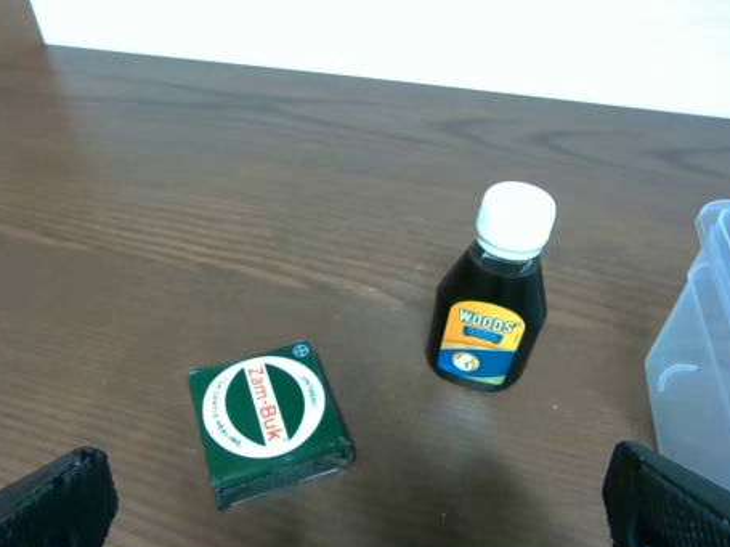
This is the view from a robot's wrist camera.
1. Suppose the picture is drawn on a screen starting at its top row. Which shows up first, the white cap @ (520, 209) or the dark bottle @ (491, 299)?
Options: the white cap | the dark bottle
the white cap
2. Trimming the image upward from its lower edge, which of the white cap @ (520, 209) or the dark bottle @ (491, 299) is the last to be trimmed off?
Options: the white cap | the dark bottle
the white cap
3. On which side of the dark bottle @ (491, 299), right or left as the camera sees it, should a brace go so it doesn't tip when the gripper pulls it sideways?
Options: left | right
left
4. If the left half of the photo were blacked out, could you still see the white cap @ (520, 209)?
Options: no | yes
yes
